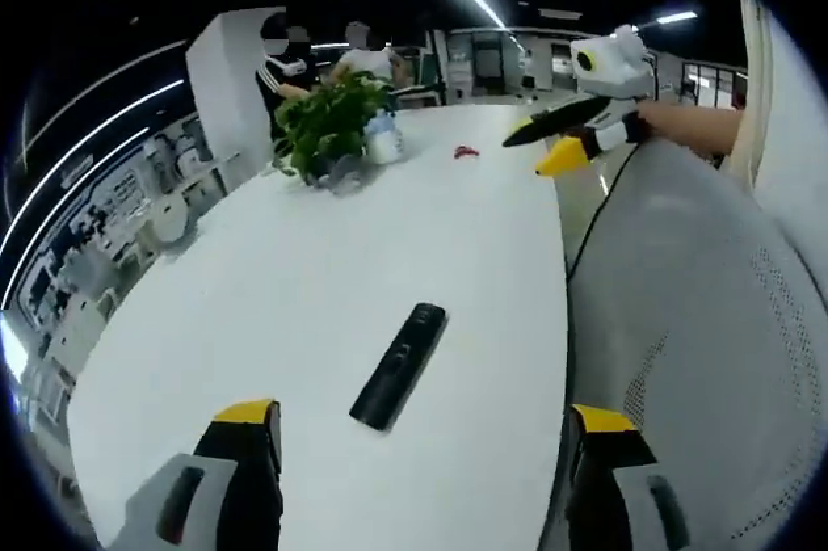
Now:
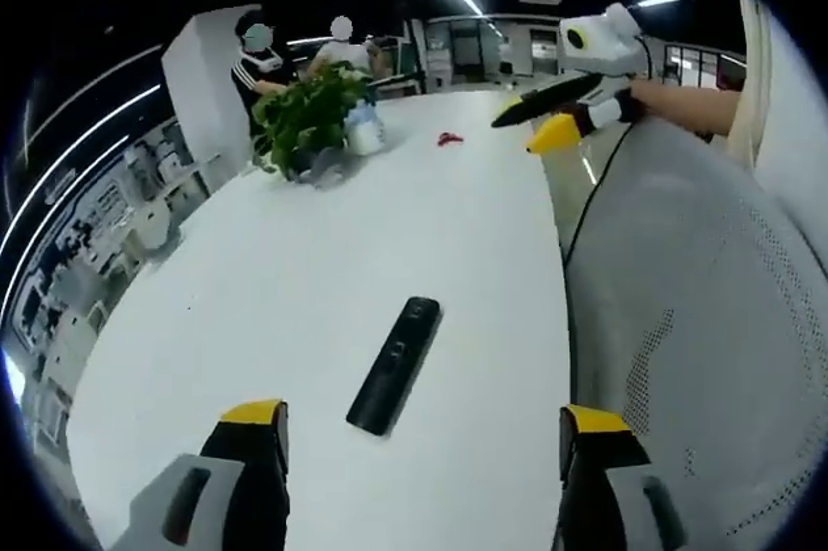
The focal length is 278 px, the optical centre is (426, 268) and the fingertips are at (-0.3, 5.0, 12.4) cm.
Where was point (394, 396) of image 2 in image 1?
[397, 395]
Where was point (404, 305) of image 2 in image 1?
[412, 310]
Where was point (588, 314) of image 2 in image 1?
[588, 322]
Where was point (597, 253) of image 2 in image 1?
[602, 271]
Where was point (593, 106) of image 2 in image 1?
[600, 130]
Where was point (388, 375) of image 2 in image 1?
[392, 375]
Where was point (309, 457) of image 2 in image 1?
[309, 451]
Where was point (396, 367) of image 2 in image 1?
[401, 368]
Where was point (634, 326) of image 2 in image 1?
[634, 341]
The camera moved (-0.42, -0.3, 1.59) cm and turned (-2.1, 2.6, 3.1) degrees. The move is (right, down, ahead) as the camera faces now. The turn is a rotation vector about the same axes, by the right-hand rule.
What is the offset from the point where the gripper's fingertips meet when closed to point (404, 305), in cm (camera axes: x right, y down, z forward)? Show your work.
In image 1: (412, 310)
Lens distortion: small
Without the rotation = (412, 310) rotated by (2.1, -2.6, -3.1) degrees = (401, 301)
Shift in y = 301 - 305 = -4 px, too small to triangulate
Estimated depth: about 30.4 cm
Right of the camera = (x - centre x) * depth / focal length = (404 - 426) * 30.4 / 278 = -2.4 cm
Down from the camera = (y - centre y) * depth / focal length = (305 - 268) * 30.4 / 278 = 4.0 cm
From the fingertips = (right, down, depth) - fingertips = (-2.4, 4.0, 30.4) - (-0.3, 5.0, 12.4) = (-2.1, -1.0, 18.0) cm
If I closed now, would that point be between the fingertips? no
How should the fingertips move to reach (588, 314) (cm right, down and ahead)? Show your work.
In image 1: (588, 322)
Lens distortion: too large to triangulate
Estimated depth: about 27.3 cm
Right of the camera: about 18.3 cm
Down from the camera: about 5.2 cm
From the fingertips = (right, down, depth) - fingertips = (18.3, 5.2, 27.3) - (-0.3, 5.0, 12.4) = (18.6, 0.2, 14.9) cm
If I closed now, would that point be between the fingertips? no
